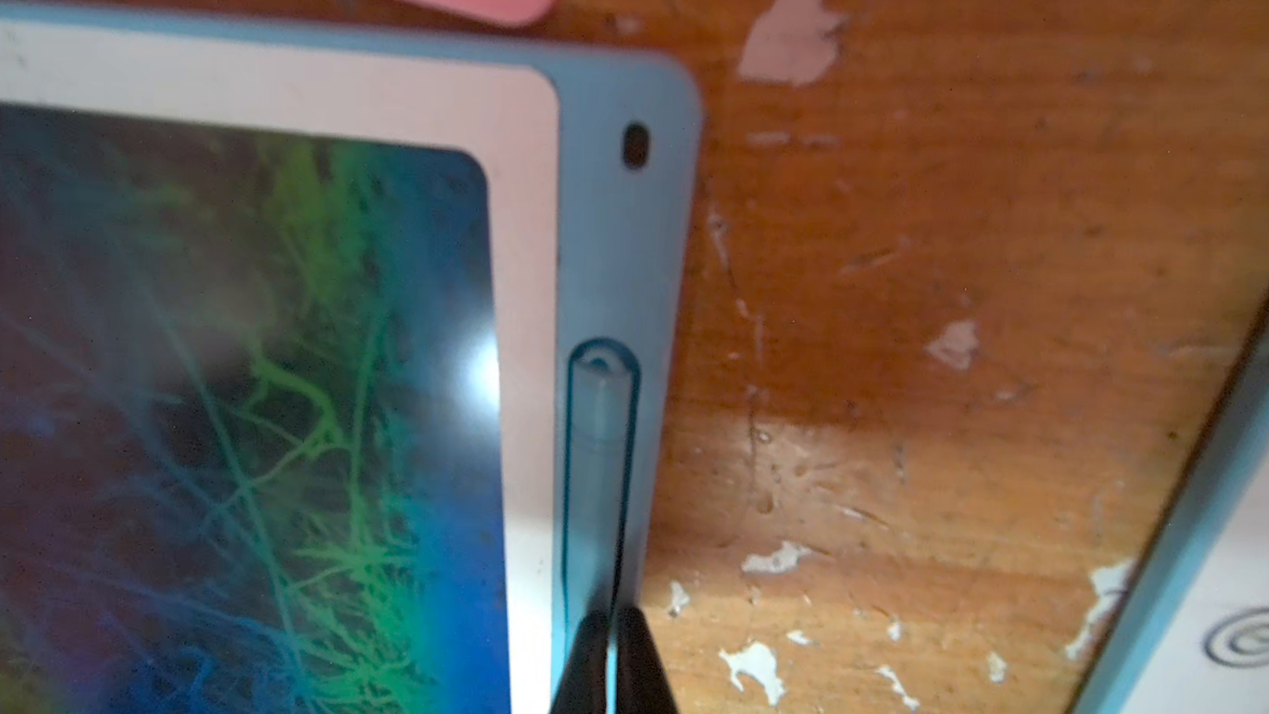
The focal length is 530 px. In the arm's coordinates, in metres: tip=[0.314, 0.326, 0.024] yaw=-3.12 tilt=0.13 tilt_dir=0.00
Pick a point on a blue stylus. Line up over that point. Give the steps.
Blue stylus: pixel (599, 442)
Spot straight below the gripper: (624, 616)
Error right in the picture ≈ -0.004 m
Error up in the picture ≈ 0.039 m
Picture right, in the arm's axes = (cos(yaw), sin(yaw)) = (cos(-3.12), sin(-3.12)) = (-1.000, -0.022)
Picture up, in the arm's axes = (-sin(yaw), cos(yaw)) = (0.022, -1.000)
Move = error right · picture right + error up · picture up = -0.004 · (-1.000, -0.022) + 0.039 · (0.022, -1.000) = (0.005, -0.039) m
Target = tip + move = (0.314, 0.326) + (0.005, -0.039) = (0.319, 0.287) m
Distance to move = √(0.005² + (-0.039)²) = 0.039 m
Lined up already (within 0.02 m)? 0.039 ≥ 0.02, so no
